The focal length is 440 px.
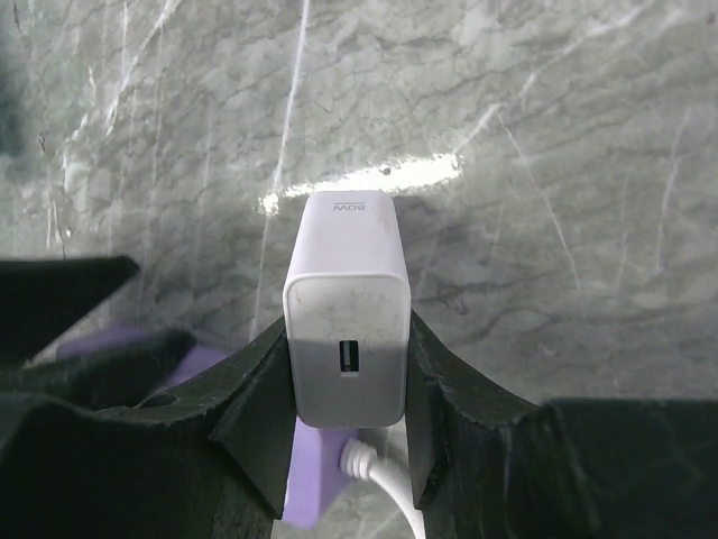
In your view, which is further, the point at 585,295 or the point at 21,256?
the point at 21,256

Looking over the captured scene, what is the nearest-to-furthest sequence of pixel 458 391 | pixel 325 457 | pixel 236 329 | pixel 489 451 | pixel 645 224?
pixel 489 451 < pixel 458 391 < pixel 645 224 < pixel 325 457 < pixel 236 329

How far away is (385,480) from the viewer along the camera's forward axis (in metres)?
0.184

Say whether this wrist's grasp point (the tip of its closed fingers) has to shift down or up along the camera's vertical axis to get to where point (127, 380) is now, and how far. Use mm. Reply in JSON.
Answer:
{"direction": "down", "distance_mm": 26}

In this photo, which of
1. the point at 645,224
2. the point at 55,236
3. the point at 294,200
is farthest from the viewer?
the point at 55,236

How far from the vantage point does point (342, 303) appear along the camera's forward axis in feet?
0.360

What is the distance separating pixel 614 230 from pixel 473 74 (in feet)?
0.233

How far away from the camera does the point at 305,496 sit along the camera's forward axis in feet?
0.550

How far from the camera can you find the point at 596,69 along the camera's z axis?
0.138 metres

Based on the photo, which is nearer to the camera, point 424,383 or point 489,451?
point 489,451

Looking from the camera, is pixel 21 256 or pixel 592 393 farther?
pixel 21 256

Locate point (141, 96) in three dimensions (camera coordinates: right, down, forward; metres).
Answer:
(-0.113, -0.086, 0.219)

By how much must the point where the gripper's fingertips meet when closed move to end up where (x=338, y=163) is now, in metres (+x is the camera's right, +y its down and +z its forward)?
(-0.006, -0.060, 0.030)

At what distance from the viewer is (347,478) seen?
0.609 feet

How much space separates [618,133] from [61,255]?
29.3cm

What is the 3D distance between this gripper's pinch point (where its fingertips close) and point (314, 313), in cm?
3.9

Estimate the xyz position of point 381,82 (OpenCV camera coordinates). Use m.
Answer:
(0.006, -0.070, 0.167)

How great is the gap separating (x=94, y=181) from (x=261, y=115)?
118mm

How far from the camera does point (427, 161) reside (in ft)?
0.539

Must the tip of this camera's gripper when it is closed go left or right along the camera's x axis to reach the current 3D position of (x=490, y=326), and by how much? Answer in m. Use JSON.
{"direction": "right", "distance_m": 0.051}

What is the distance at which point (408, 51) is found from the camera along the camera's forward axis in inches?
6.37

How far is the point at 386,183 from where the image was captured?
0.564ft

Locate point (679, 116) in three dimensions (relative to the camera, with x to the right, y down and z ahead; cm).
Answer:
(9.4, -4.5, 13.1)

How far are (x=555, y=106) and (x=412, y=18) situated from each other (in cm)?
6.1

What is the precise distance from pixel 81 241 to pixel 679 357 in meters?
0.292

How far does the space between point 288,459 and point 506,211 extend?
0.106m

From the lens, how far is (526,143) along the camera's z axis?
14.9 cm
